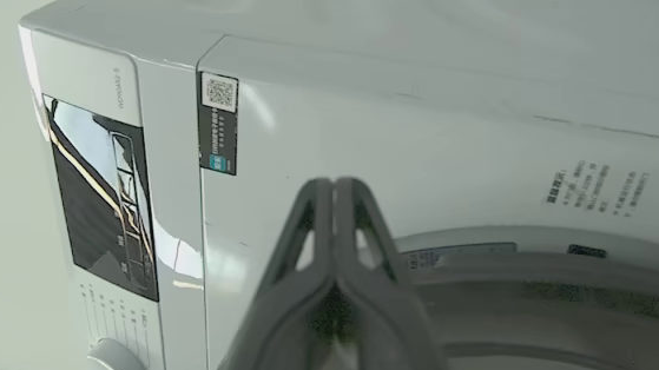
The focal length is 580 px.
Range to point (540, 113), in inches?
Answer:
About 12.4 inches.
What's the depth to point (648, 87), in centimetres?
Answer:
About 36.2 centimetres.
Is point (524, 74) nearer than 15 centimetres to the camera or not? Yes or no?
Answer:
No.
